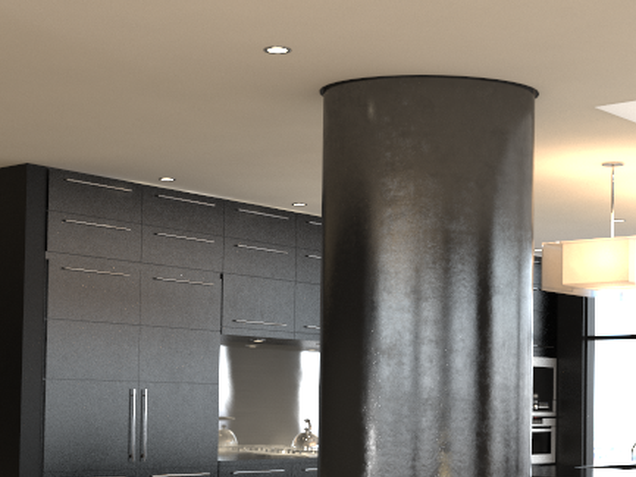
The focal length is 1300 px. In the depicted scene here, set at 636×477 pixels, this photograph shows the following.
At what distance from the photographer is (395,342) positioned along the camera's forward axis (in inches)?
203

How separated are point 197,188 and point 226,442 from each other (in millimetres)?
2141

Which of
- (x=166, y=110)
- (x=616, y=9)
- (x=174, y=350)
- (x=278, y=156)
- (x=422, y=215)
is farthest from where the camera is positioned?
(x=174, y=350)

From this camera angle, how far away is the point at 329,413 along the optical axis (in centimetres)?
526

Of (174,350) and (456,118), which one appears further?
(174,350)

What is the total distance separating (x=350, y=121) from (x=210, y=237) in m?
3.11

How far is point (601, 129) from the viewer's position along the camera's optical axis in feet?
20.6

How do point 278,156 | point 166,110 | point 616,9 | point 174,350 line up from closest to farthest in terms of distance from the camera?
1. point 616,9
2. point 166,110
3. point 278,156
4. point 174,350

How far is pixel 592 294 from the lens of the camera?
7407 millimetres

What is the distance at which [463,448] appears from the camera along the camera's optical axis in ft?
16.8

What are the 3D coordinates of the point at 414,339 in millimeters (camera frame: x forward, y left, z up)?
(5154, -384, -404)

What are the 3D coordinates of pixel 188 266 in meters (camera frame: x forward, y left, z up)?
(8.15, 0.81, -0.18)

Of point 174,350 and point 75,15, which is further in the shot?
point 174,350

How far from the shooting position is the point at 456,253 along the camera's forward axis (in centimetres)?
520

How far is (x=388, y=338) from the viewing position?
203 inches

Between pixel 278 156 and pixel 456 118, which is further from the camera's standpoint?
pixel 278 156

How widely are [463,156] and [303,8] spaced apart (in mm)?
1151

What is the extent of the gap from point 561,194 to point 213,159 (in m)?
2.34

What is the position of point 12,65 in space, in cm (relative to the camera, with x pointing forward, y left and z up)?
(517, 121, 68)

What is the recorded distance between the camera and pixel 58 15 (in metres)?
4.50

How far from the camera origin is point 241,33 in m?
4.71

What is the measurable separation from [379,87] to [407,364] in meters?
1.12

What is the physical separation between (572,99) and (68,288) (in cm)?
317
